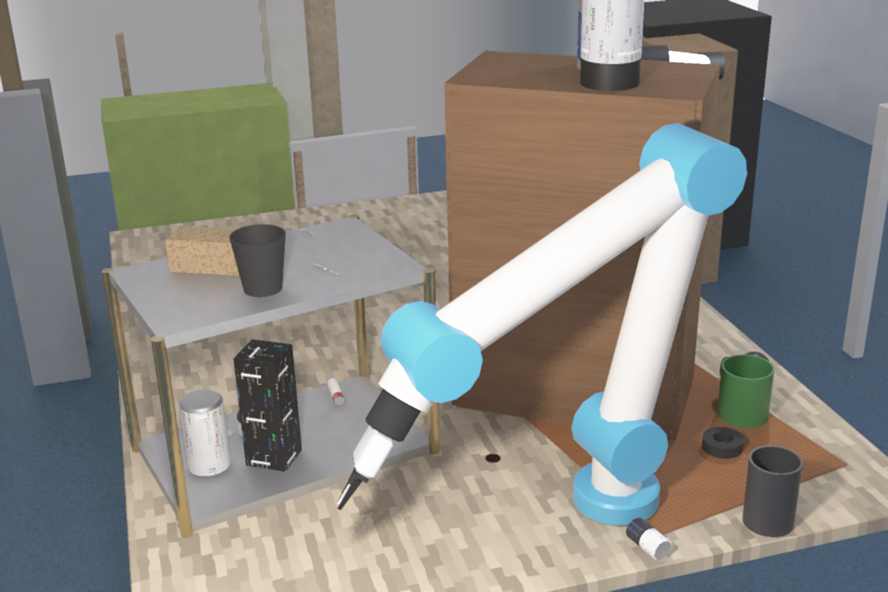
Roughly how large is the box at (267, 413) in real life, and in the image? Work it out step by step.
Physical size ≈ 20.4 cm
Edge pixels: (261, 340), (273, 469)
Size in the image = sqrt((273 - 261)^2 + (469 - 340)^2) = 130 px
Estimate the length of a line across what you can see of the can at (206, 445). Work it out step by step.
Physical size ≈ 13.3 cm
Edge pixels: (199, 391), (211, 476)
Size in the image = sqrt((211 - 199)^2 + (476 - 391)^2) = 86 px
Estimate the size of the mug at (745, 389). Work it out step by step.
Physical size ≈ 12.6 cm
Edge pixels: (743, 427), (748, 354)
Size in the image = sqrt((748 - 743)^2 + (427 - 354)^2) = 73 px
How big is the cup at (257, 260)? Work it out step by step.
Physical size ≈ 10.7 cm
Edge pixels: (257, 225), (257, 296)
Size in the image = 296 - 225 = 71 px
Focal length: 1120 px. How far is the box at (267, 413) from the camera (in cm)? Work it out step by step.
Depth = focal length * physical size / size in the image = 1120 * 20.4 / 130 = 175.8 cm
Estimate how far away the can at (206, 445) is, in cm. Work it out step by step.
Depth = focal length * physical size / size in the image = 1120 * 13.3 / 86 = 173.2 cm
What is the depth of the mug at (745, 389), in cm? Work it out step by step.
Depth = focal length * physical size / size in the image = 1120 * 12.6 / 73 = 193.3 cm
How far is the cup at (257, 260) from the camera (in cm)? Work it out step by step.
Depth = focal length * physical size / size in the image = 1120 * 10.7 / 71 = 168.8 cm
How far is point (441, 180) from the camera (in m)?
5.706
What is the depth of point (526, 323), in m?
1.816
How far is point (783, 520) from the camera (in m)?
1.586
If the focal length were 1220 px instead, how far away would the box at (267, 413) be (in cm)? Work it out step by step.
Depth = focal length * physical size / size in the image = 1220 * 20.4 / 130 = 191.4 cm
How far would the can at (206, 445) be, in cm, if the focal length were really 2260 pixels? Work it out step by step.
Depth = focal length * physical size / size in the image = 2260 * 13.3 / 86 = 349.5 cm
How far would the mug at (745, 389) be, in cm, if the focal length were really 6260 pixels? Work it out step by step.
Depth = focal length * physical size / size in the image = 6260 * 12.6 / 73 = 1080.5 cm
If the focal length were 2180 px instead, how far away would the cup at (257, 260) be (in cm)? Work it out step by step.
Depth = focal length * physical size / size in the image = 2180 * 10.7 / 71 = 328.5 cm
